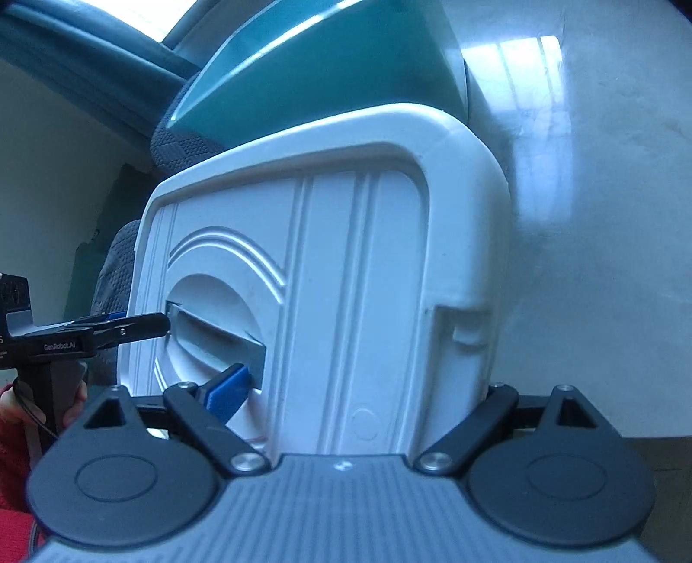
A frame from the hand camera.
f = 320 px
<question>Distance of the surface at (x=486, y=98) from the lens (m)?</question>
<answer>Around 0.207 m</answer>
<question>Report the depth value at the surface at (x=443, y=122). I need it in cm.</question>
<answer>Around 8.2 cm</answer>
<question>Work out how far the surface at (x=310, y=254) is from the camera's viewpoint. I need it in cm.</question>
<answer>Around 11.6 cm</answer>
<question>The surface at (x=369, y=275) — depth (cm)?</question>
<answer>Around 10.2 cm</answer>
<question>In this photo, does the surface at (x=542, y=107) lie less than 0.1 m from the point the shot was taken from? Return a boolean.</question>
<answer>False</answer>
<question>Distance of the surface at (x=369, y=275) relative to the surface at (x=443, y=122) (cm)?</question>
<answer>Around 5.3 cm</answer>
